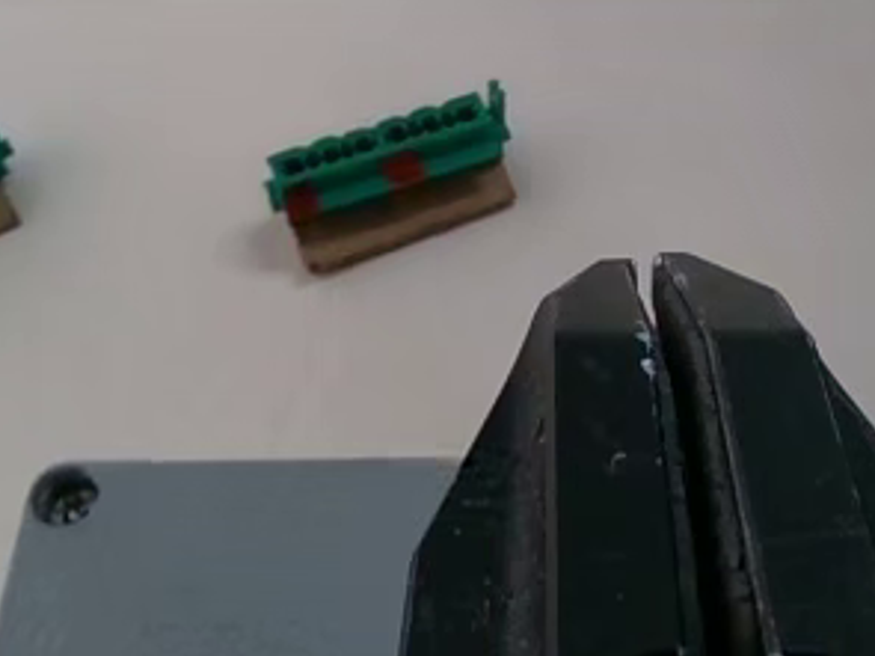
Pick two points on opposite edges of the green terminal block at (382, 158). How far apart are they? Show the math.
Real size ≈ 4.4 cm
Endpoints: (271, 195), (505, 118)
Size in the image = √((505 - 271)² + (195 - 118)²) = 246 px
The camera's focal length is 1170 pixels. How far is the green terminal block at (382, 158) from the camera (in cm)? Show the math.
Depth = focal length · real size / size in the image = 1170 · 4.4 / 246 = 20.9 cm
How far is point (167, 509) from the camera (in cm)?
12.7
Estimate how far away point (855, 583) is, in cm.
6.1
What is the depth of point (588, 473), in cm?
6.5
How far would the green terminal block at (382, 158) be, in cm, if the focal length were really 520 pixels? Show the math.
Depth = focal length · real size / size in the image = 520 · 4.4 / 246 = 9.3 cm
